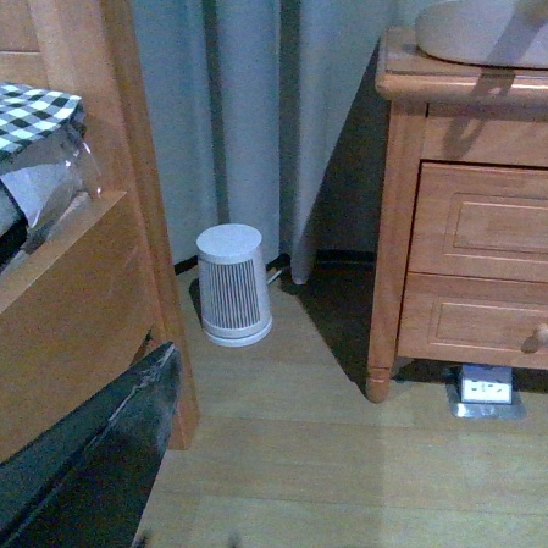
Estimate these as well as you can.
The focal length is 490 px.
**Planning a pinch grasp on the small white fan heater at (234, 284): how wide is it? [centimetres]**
My estimate is 11.7 cm.

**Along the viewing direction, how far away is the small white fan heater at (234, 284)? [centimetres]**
Close to 83.0 cm.

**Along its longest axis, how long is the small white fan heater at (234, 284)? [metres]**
Probably 0.221 m.

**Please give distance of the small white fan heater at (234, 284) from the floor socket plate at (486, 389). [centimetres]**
Roughly 43.8 cm.

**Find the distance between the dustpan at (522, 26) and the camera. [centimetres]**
Maybe 48.2 cm.

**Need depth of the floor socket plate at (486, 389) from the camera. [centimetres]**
Looks like 73.5 cm.

